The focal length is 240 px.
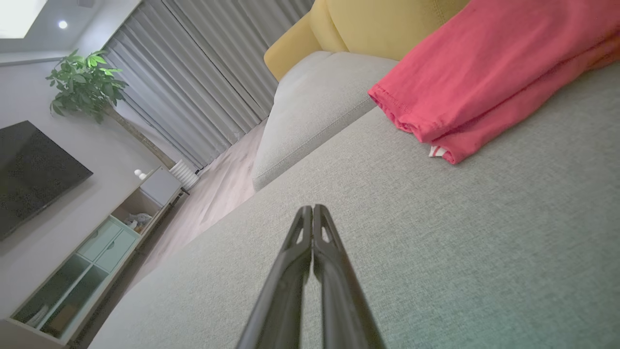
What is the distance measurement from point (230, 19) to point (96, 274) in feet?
10.419

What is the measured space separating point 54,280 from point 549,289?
2.580 meters

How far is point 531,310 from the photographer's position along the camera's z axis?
11.5 centimetres

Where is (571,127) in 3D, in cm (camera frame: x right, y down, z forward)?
(18.7, -4.7, 16.1)

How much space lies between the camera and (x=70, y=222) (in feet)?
6.617

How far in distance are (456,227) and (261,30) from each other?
146.27 inches

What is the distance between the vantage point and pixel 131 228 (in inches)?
84.25

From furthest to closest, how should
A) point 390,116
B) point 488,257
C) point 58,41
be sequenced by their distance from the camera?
1. point 58,41
2. point 390,116
3. point 488,257

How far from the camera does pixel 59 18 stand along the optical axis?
2484 millimetres

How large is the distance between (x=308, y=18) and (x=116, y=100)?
2.351 metres

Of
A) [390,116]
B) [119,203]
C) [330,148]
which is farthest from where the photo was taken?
[119,203]

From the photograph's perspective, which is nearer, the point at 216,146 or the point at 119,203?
the point at 119,203

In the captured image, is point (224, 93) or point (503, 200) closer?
point (503, 200)

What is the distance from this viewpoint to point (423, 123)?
0.222 m

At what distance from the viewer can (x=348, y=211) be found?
0.237 meters

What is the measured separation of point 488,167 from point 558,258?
0.079 metres

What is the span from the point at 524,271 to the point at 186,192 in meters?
3.478

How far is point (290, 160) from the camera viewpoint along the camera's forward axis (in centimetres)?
65.5

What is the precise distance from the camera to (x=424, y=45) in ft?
0.885

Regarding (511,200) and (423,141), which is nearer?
(511,200)

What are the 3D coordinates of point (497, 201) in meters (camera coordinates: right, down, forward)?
(0.127, 0.005, 0.159)

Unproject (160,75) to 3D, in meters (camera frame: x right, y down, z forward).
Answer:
(-2.108, -1.661, 3.287)

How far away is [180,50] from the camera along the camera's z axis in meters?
3.151
